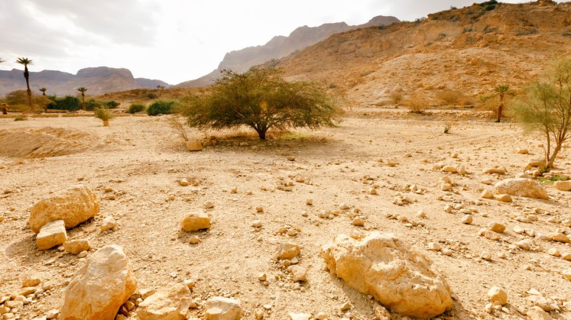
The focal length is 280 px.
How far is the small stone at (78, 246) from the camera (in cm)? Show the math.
Edge pixels: (63, 249), (89, 243)
Real span ≈ 27.7 cm
Span in pixels = √((89 - 63)² + (249 - 243)²) = 27 px
Depth = focal length × real span / span in pixels = 280 × 27.7 / 27 = 287.3 cm
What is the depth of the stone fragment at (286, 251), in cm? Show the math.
Edge pixels: (276, 252), (300, 252)
Real span ≈ 23.5 cm
Span in pixels = 300 - 276 = 24 px
Depth = focal length × real span / span in pixels = 280 × 23.5 / 24 = 274.2 cm
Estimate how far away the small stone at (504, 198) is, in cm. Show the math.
Edge pixels: (495, 197), (512, 198)
Real span ≈ 26.6 cm
Span in pixels = √((512 - 495)² + (198 - 197)²) = 17 px
Depth = focal length × real span / span in pixels = 280 × 26.6 / 17 = 438.1 cm
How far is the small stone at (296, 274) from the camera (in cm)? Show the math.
Edge pixels: (288, 270), (306, 270)
Real span ≈ 16.4 cm
Span in pixels = 306 - 288 = 18 px
Depth = focal length × real span / span in pixels = 280 × 16.4 / 18 = 255.1 cm
